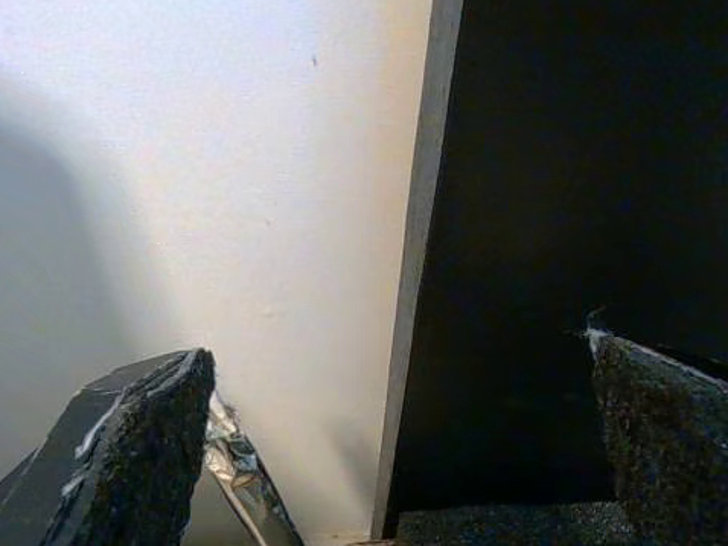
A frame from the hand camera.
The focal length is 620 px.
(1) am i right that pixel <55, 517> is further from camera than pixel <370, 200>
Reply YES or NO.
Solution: NO
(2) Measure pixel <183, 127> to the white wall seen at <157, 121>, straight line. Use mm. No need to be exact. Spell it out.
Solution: Fourteen millimetres
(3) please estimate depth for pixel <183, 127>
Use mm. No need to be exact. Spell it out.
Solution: Three hundred forty-six millimetres
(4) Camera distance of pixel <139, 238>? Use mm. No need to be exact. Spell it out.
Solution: Three hundred ninety-nine millimetres
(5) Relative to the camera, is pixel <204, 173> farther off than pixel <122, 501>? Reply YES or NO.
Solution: YES
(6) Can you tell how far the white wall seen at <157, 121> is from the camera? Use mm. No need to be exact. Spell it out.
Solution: Three hundred forty-two millimetres
